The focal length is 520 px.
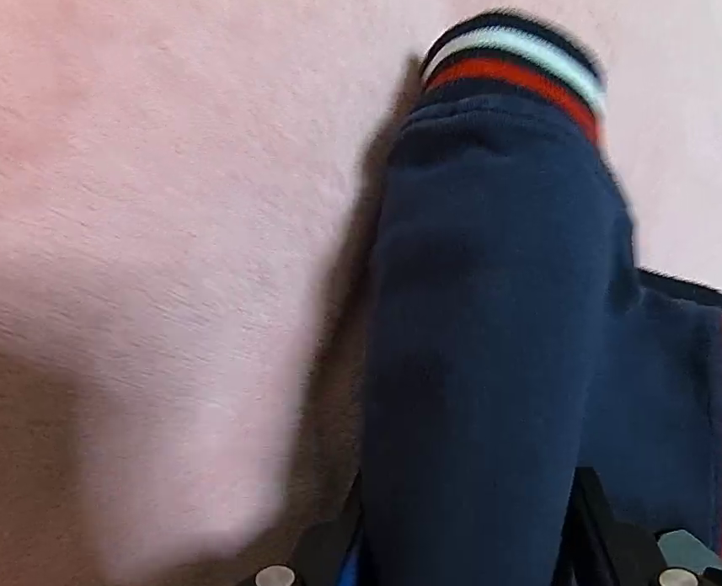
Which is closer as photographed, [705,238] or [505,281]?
[505,281]

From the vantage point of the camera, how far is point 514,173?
0.317 ft

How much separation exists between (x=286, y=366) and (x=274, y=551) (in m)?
0.039

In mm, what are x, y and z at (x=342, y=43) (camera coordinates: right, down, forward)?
(-7, -59, 113)

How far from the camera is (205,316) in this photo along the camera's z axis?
0.094 m

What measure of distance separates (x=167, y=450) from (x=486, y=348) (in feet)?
0.201

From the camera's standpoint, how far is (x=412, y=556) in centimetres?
7.9

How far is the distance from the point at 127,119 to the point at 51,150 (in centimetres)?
1.6

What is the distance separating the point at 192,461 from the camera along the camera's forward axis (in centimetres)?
9.1

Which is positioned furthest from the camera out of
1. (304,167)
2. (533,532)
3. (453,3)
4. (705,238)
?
(705,238)

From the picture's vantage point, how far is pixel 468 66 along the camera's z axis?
0.112m

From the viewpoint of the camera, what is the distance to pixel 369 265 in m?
0.116

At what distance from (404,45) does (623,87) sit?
0.116 metres

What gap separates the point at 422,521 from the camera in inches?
3.18

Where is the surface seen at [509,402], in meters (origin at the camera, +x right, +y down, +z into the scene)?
(0.025, 0.019, 0.084)

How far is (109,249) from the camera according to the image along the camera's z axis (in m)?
0.085

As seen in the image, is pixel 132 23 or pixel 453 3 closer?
pixel 132 23
